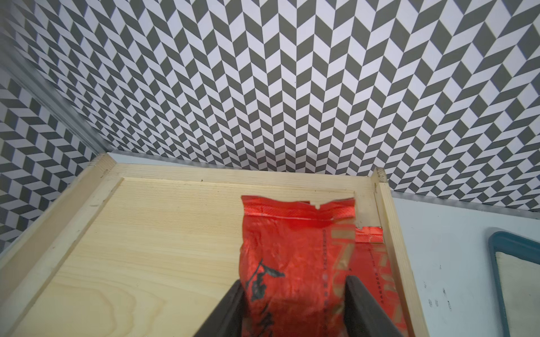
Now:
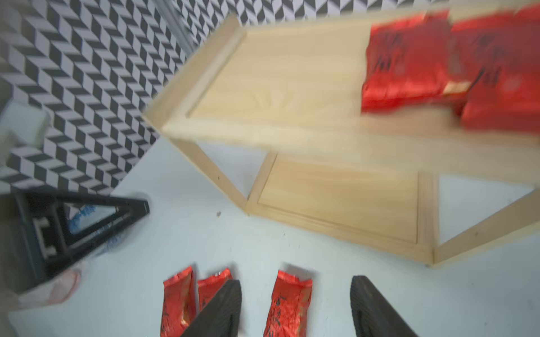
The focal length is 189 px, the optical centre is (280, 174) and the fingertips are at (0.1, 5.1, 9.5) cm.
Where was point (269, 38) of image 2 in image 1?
[151, 192]
